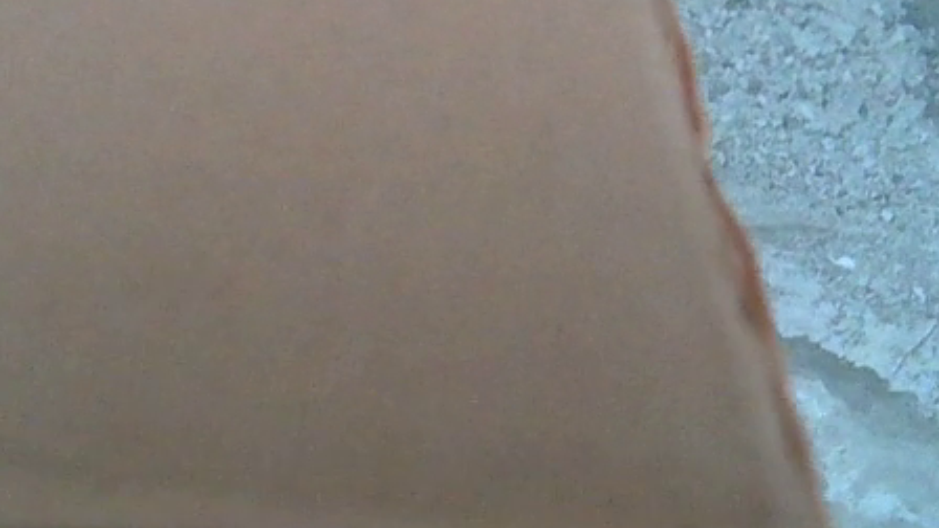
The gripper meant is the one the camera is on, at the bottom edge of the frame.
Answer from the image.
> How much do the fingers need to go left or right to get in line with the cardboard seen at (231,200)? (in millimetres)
19 millimetres left.
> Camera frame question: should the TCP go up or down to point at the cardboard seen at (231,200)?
Up.
